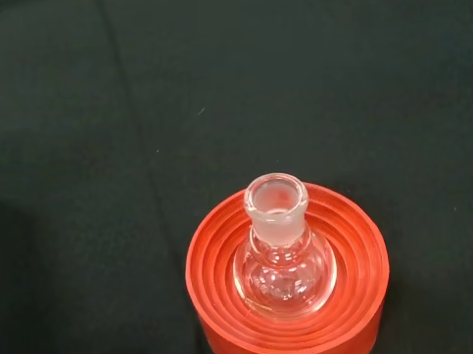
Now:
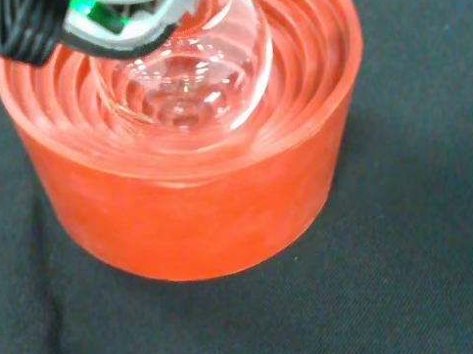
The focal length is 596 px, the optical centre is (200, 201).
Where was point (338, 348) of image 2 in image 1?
out of view
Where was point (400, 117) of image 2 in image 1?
[424, 280]
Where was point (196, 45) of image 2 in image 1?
[292, 272]
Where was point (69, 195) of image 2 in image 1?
[227, 353]
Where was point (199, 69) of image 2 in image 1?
[296, 283]
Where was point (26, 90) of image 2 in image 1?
[202, 295]
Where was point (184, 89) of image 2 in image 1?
[288, 293]
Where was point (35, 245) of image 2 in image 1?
out of view
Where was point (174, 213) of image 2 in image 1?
out of view
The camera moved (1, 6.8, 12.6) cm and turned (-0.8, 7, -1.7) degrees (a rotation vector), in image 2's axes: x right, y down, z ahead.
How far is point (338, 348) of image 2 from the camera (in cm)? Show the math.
Same point in image 1: out of view, so can't triangulate
Estimated depth ≈ 15.8 cm
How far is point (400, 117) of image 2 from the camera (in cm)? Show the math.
Same point in image 1: (424, 280)
Lens distortion: small
Corrected for the turn = (424, 280) rotated by (0.8, -7, 1.7) degrees = (342, 274)
Disparity in y = 274 − 117 = 157 px
Pixels from centre = 274 − 201 = 73 px
Depth = (focal length × move down − pixels from centre × move ahead) ÷ disparity = (596 × 6.8 − 73 × 12.6) ÷ 157 = (4052.8 − 919.8) ÷ 157 = 3133 ÷ 157 = 20.0 cm
